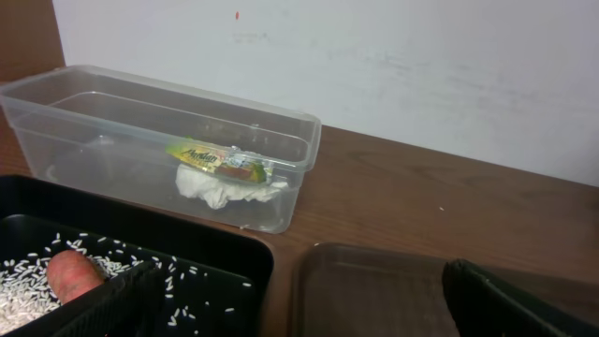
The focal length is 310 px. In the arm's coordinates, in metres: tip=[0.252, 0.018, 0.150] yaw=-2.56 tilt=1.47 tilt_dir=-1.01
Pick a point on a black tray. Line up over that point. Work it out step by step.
Black tray: pixel (187, 239)
Where the gripper would land: below the image
Offset right in the image ≈ -0.075 m
Offset up in the image ≈ 0.133 m
Image right, in the arm's axes = (cos(yaw), sin(yaw)) = (cos(-2.56), sin(-2.56)) = (-0.836, -0.549)
Image up, in the arm's axes = (-sin(yaw), cos(yaw)) = (0.549, -0.836)
Move = offset right · image right + offset up · image up = -0.075 · (-0.836, -0.549) + 0.133 · (0.549, -0.836) = (0.136, -0.070) m
New position = tip + move = (0.252, 0.018) + (0.136, -0.070) = (0.388, -0.052) m
Distance to move = √(0.136² + (-0.070)²) = 0.153 m
Lined up before the move (within 0.02 m)? 0.153 ≥ 0.02, so no
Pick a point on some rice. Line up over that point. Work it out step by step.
Rice: pixel (23, 291)
Where the gripper would land: below the image
Offset right in the image ≈ -0.180 m
Offset up in the image ≈ 0.080 m
Image right, in the arm's axes = (cos(yaw), sin(yaw)) = (cos(-2.56), sin(-2.56)) = (-0.836, -0.549)
Image up, in the arm's axes = (-sin(yaw), cos(yaw)) = (0.549, -0.836)
Move = offset right · image right + offset up · image up = -0.180 · (-0.836, -0.549) + 0.080 · (0.549, -0.836) = (0.194, 0.032) m
New position = tip + move = (0.252, 0.018) + (0.194, 0.032) = (0.446, 0.050) m
Distance to move = √(0.194² + 0.032²) = 0.197 m
Lined up before the move (within 0.02 m)? 0.197 ≥ 0.02, so no
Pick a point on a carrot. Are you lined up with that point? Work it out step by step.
Carrot: pixel (72, 273)
Where the gripper would land: below the image
Offset right in the image ≈ -0.141 m
Offset up in the image ≈ 0.081 m
Image right, in the arm's axes = (cos(yaw), sin(yaw)) = (cos(-2.56), sin(-2.56)) = (-0.836, -0.549)
Image up, in the arm's axes = (-sin(yaw), cos(yaw)) = (0.549, -0.836)
Move = offset right · image right + offset up · image up = -0.141 · (-0.836, -0.549) + 0.081 · (0.549, -0.836) = (0.162, 0.010) m
New position = tip + move = (0.252, 0.018) + (0.162, 0.010) = (0.414, 0.028) m
Distance to move = √(0.162² + 0.010²) = 0.162 m
Lined up (within 0.02 m)? 0.162 ≥ 0.02, so no
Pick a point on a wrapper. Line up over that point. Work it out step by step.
Wrapper: pixel (224, 173)
Where the gripper would land: below the image
Offset right in the image ≈ -0.056 m
Offset up in the image ≈ 0.179 m
Image right, in the arm's axes = (cos(yaw), sin(yaw)) = (cos(-2.56), sin(-2.56)) = (-0.836, -0.549)
Image up, in the arm's axes = (-sin(yaw), cos(yaw)) = (0.549, -0.836)
Move = offset right · image right + offset up · image up = -0.056 · (-0.836, -0.549) + 0.179 · (0.549, -0.836) = (0.145, -0.119) m
New position = tip + move = (0.252, 0.018) + (0.145, -0.119) = (0.397, -0.101) m
Distance to move = √(0.145² + (-0.119)²) = 0.188 m
Lined up before the move (within 0.02 m)? 0.188 ≥ 0.02, so no
